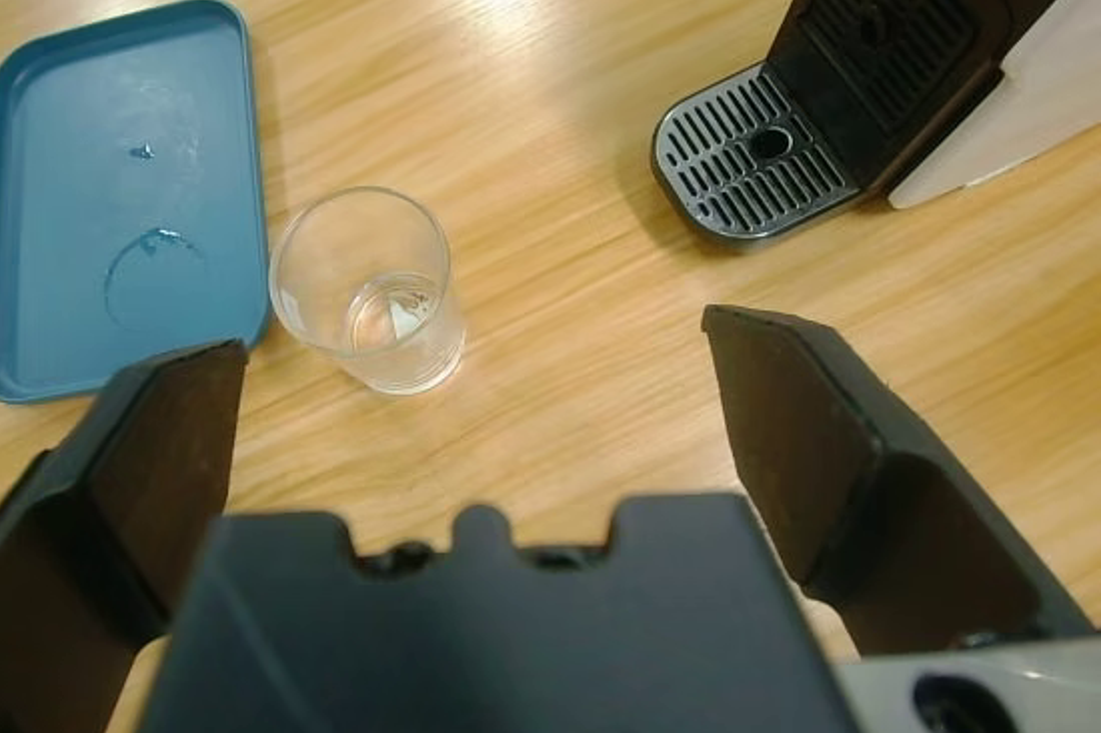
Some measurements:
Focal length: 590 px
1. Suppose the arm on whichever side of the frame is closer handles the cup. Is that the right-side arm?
no
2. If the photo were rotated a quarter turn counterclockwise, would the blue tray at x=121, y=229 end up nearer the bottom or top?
bottom
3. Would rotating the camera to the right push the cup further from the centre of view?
yes
